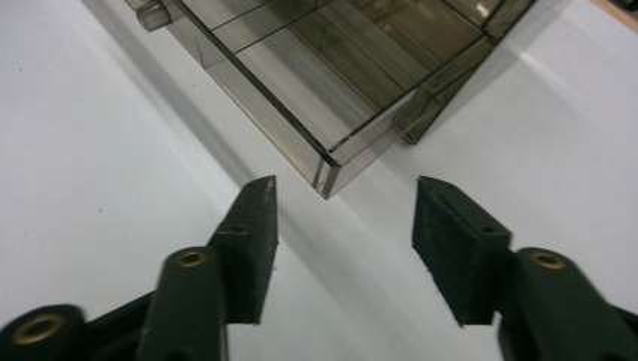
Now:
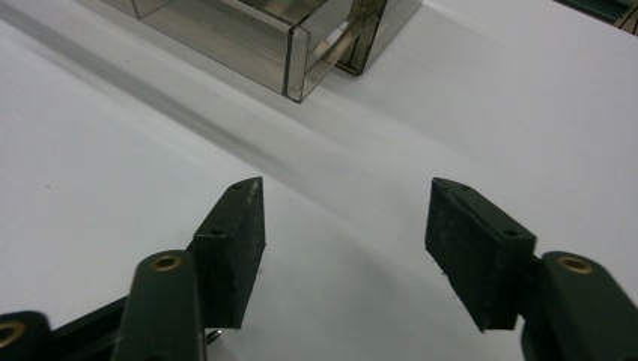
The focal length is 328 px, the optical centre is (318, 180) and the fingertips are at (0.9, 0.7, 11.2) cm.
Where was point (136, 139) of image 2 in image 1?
[179, 175]
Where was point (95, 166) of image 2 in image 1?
[140, 197]
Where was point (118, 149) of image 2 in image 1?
[162, 183]
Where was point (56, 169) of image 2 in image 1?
[109, 194]
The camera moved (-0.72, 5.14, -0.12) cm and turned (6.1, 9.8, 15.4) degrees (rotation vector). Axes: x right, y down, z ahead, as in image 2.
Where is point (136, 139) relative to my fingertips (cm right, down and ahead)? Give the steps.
In image 1: (179, 175)
Lens distortion: small
With the camera's turn undone = (179, 175) rotated by (-6.1, -9.8, -15.4) degrees = (115, 260)
Disparity in y = 260 - 139 = 121 px
Pixels from centre = 260 - 180 = 80 px
Depth = (focal length * move down - pixels from centre * move ahead) / disparity = (328 * 5.14 - 80 * (-0.12)) / 121 = (1685.92 - (-9.6)) / 121 = 1695.52 / 121 = 14.0 cm
Right of the camera = (x - centre x) * depth / focal length = (136 - 318) * 14.0 / 328 = -7.8 cm
Down from the camera = (y - centre y) * depth / focal length = (139 - 180) * 14.0 / 328 = -1.8 cm
Offset = (right, down, depth) - fingertips = (-7.8, -1.8, 14.0) - (0.9, 0.7, 11.2) = (-8.7, -2.5, 2.8) cm
Would the fingertips close on that exact spot? no
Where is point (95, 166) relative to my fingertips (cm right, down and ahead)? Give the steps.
In image 1: (140, 197)
Lens distortion: small
With the camera's turn undone = (140, 197) rotated by (-6.1, -9.8, -15.4) degrees = (73, 298)
Disparity in y = 298 - 166 = 132 px
Pixels from centre = 298 - 180 = 118 px
Depth = (focal length * move down - pixels from centre * move ahead) / disparity = (328 * 5.14 - 118 * (-0.12)) / 132 = (1685.92 - (-14.16)) / 132 = 1700.08 / 132 = 12.9 cm
Right of the camera = (x - centre x) * depth / focal length = (95 - 318) * 12.9 / 328 = -8.8 cm
Down from the camera = (y - centre y) * depth / focal length = (166 - 180) * 12.9 / 328 = -0.6 cm
Offset = (right, down, depth) - fingertips = (-8.8, -0.6, 12.9) - (0.9, 0.7, 11.2) = (-9.7, -1.3, 1.7) cm
Would the fingertips close on that exact spot? no
